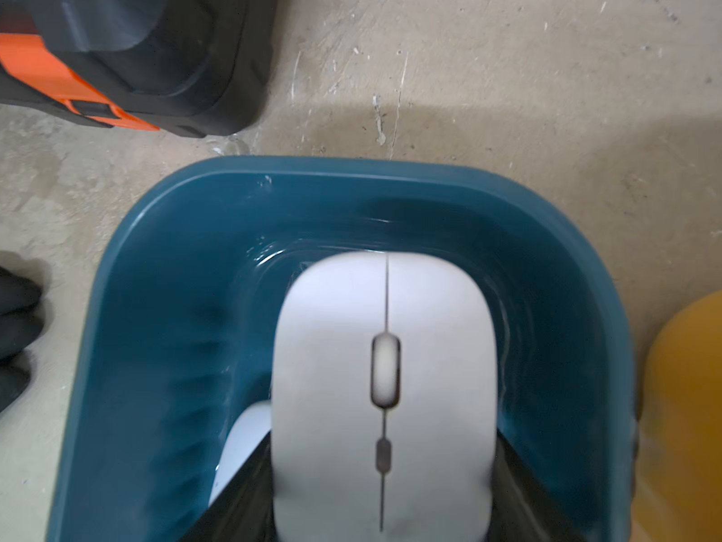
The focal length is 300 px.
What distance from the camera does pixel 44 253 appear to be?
0.20 m

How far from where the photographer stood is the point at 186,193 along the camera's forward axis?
109 millimetres

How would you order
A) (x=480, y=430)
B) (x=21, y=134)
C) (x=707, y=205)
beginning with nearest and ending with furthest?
(x=480, y=430), (x=707, y=205), (x=21, y=134)

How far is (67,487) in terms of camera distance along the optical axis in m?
0.10

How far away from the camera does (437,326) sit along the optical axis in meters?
0.07

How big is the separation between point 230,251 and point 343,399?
99 millimetres

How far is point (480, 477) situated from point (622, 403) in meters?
0.04

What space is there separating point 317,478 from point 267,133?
0.16m

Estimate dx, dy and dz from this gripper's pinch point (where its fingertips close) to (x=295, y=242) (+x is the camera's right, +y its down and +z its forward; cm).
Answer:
(-3.8, -6.4, 5.9)

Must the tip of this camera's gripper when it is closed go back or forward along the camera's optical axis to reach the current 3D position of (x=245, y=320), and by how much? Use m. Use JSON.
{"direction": "forward", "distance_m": 0.065}

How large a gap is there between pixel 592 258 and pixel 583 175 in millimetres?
86

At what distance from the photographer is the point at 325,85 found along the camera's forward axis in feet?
0.56

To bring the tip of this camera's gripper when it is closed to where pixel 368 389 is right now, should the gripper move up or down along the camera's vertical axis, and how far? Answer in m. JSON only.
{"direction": "up", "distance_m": 0.025}

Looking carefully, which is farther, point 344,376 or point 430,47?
point 430,47

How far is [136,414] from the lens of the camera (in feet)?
0.40

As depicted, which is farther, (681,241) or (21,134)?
(21,134)

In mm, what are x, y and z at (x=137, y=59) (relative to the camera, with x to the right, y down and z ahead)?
(-83, -73, 117)

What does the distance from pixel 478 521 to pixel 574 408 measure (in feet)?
0.14

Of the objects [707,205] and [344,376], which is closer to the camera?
[344,376]

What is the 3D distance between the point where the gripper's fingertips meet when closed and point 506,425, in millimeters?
69

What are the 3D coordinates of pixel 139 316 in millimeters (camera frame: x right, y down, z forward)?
(-83, 16, 118)

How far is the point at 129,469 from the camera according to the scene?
0.12 meters

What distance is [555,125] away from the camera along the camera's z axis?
14.2 centimetres

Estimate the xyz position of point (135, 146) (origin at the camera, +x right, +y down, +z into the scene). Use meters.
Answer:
(-0.139, -0.072, 0.194)

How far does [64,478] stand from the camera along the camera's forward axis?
4.07 inches

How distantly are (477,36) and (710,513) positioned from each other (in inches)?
7.63

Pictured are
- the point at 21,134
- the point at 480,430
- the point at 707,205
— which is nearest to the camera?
the point at 480,430
